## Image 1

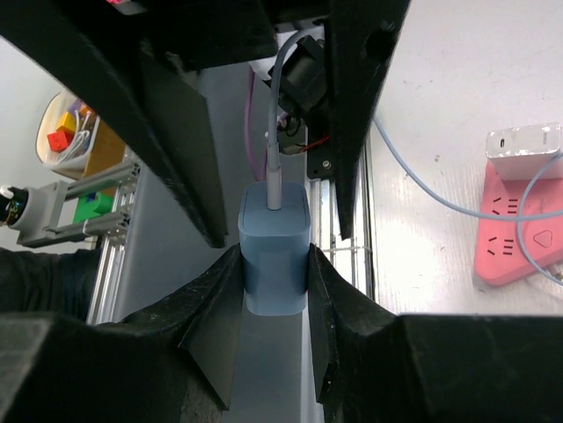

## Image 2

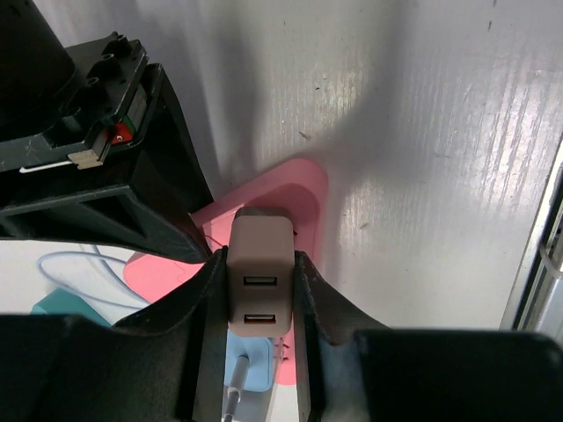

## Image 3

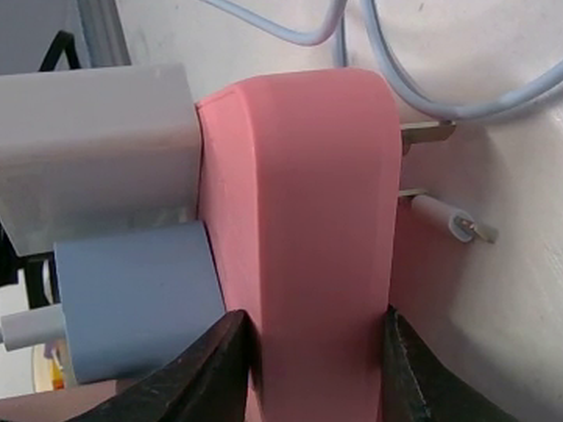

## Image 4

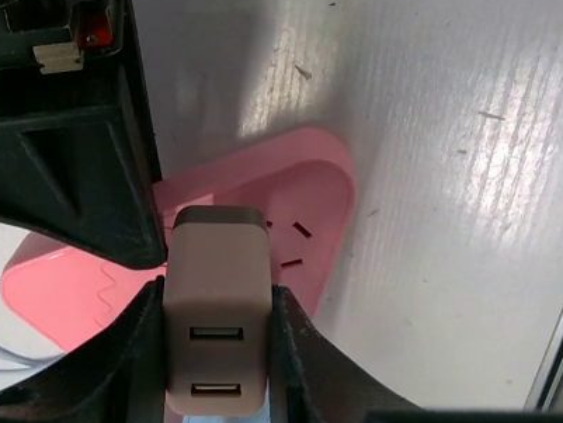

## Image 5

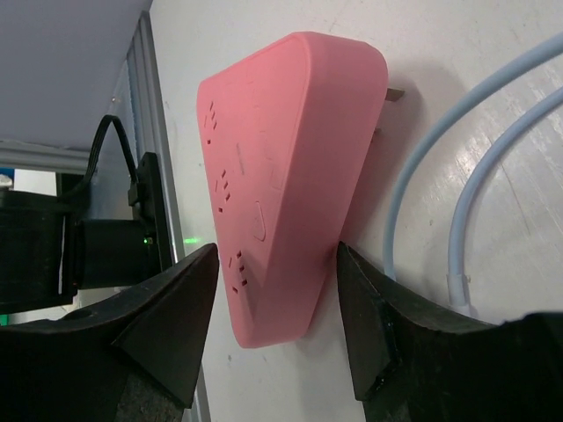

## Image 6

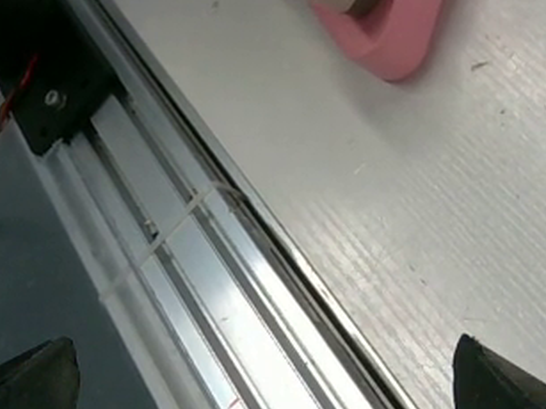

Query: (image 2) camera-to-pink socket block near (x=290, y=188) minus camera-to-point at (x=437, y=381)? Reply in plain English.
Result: About 12.8 cm further away.
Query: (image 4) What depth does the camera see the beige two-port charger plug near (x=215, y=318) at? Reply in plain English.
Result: About 12.7 cm from the camera.
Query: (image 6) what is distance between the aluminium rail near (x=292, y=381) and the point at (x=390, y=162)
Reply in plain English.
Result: Just about 10.4 cm.
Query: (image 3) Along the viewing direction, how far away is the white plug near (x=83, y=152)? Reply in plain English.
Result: It's roughly 15.9 cm from the lens.
